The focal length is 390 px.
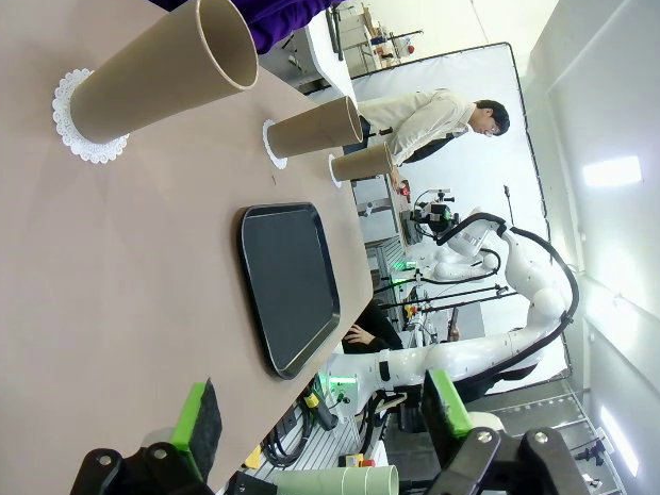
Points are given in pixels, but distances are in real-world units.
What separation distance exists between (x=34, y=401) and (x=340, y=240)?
0.828 m

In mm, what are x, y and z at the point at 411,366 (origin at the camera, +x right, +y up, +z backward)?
(229, -334, -1031)

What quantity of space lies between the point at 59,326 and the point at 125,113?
173 millimetres

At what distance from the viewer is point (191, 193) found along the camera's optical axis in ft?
1.430

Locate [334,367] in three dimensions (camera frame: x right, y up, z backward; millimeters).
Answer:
(14, -350, -1084)

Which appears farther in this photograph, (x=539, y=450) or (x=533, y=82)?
(x=533, y=82)

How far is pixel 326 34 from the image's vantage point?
1.415m

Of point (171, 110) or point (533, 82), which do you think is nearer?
point (171, 110)

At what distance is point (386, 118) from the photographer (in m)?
2.401

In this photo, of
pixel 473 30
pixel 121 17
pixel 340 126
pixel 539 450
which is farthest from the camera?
pixel 473 30

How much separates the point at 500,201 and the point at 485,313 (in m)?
1.076

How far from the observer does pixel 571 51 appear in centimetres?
265.3

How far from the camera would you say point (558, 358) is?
341.3 centimetres

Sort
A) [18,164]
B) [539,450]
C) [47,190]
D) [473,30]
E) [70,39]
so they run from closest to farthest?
[539,450] < [18,164] < [47,190] < [70,39] < [473,30]

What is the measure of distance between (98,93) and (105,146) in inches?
2.76

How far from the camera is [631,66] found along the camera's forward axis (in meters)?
1.853

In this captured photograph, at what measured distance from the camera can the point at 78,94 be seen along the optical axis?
263 millimetres

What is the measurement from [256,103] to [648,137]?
2.681 meters

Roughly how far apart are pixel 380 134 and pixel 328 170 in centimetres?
158.0

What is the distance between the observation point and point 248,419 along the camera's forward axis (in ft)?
1.471

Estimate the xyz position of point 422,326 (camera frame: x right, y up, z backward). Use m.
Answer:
(0.688, -0.588, -2.787)

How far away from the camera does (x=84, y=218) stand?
28.0 cm
